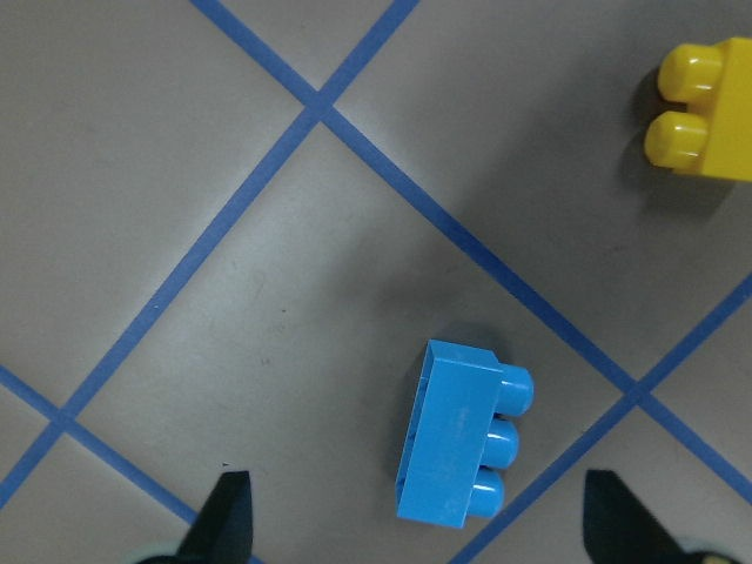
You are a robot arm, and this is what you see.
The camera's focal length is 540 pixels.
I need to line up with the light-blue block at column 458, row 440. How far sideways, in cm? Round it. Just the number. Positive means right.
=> 3
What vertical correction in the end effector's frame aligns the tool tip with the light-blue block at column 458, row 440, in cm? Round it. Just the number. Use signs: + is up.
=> -4
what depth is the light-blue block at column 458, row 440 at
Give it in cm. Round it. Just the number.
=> 29
